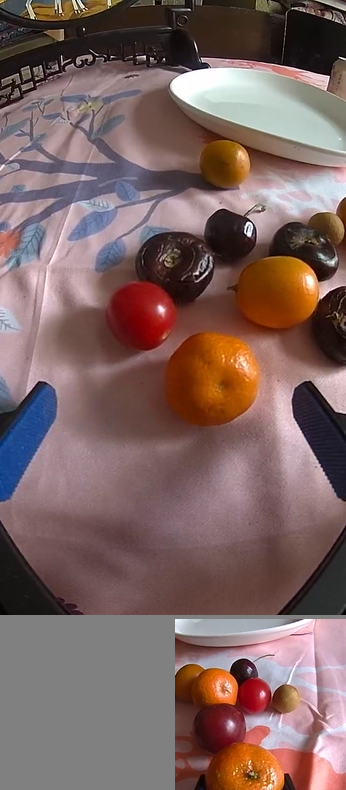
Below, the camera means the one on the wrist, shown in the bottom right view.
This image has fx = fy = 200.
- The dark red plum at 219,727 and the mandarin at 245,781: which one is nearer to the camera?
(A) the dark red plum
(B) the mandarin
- B
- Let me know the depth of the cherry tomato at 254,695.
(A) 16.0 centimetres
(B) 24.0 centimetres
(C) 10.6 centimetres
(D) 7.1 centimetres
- A
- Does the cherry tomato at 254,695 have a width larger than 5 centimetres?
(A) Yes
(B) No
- B
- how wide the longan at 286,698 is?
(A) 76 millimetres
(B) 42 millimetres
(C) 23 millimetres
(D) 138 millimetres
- C
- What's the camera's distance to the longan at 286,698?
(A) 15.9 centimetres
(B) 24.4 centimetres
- A
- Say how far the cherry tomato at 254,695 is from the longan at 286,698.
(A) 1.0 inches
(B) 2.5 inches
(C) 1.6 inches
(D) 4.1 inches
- A
